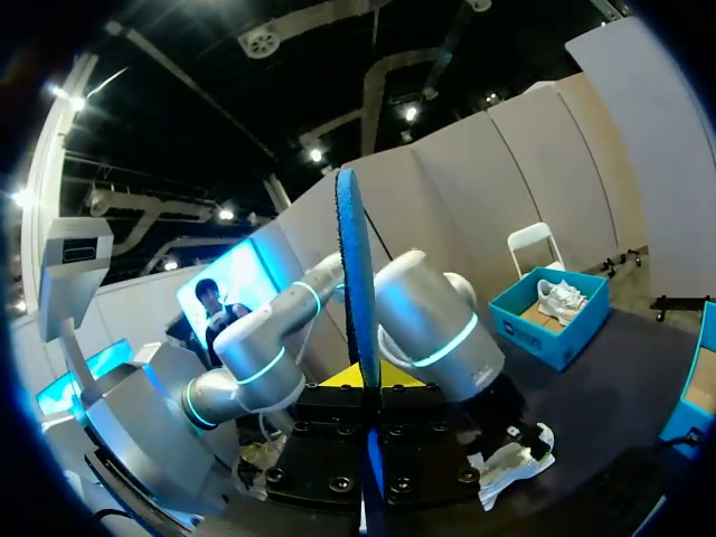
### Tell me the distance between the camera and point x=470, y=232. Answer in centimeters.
196.9 cm.

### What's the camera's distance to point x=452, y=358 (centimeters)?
23.1 cm.

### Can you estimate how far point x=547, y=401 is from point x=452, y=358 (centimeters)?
48.7 cm.

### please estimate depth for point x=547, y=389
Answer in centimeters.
45.8 cm.

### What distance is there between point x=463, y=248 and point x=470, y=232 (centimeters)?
16.6 cm.

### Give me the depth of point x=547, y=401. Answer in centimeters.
42.7 cm.

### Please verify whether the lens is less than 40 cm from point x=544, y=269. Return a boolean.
False

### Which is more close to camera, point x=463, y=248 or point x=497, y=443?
Point x=497, y=443.

